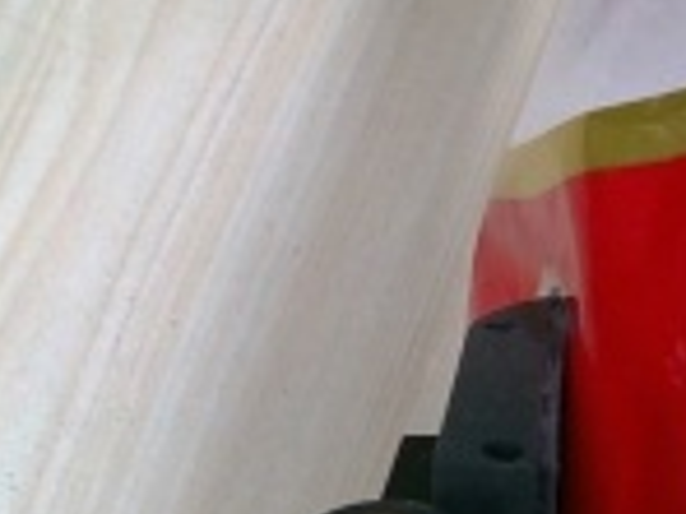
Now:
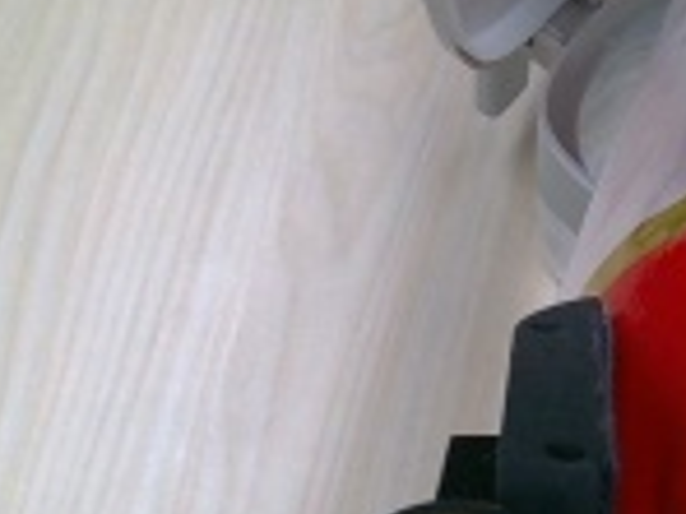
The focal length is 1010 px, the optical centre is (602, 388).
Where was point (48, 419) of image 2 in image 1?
out of view
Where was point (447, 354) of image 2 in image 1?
[387, 0]
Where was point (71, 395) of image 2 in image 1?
out of view
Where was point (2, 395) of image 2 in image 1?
out of view
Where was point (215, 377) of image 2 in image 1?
out of view
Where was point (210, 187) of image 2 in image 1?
out of view
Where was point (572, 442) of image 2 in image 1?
on the gripper
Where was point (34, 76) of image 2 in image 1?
out of view
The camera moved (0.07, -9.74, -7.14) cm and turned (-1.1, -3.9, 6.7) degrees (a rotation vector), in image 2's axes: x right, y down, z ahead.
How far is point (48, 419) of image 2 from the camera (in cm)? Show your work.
Match in image 1: out of view, so can't triangulate
Depth ≈ 34.8 cm
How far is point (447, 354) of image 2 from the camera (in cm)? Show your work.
Match in image 1: (387, 0)
Lens distortion: small
Corrected for the turn = (387, 0) rotated by (1.1, 3.9, -6.7) degrees = (412, 7)
Disparity in y = 7 - 354 = -347 px
Pixels from centre = 7 - 388 = -381 px
Depth = (focal length · move down - pixels from centre · move ahead) / disparity = (1010 · (-9.74) - (-381) · (-7.14)) / (-347) = (-9837.4 - 2720.34) / (-347) = -12557.74 / (-347) = 36.2 cm
